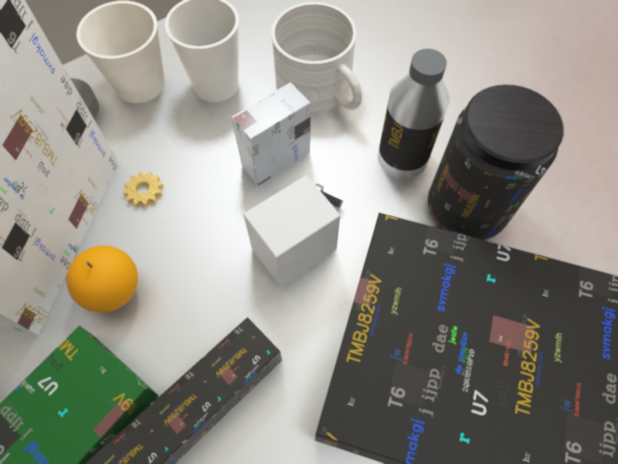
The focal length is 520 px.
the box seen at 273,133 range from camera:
49.9cm
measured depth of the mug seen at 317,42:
61.8cm
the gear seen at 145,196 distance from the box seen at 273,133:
15.3cm
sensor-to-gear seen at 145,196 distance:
54.2cm
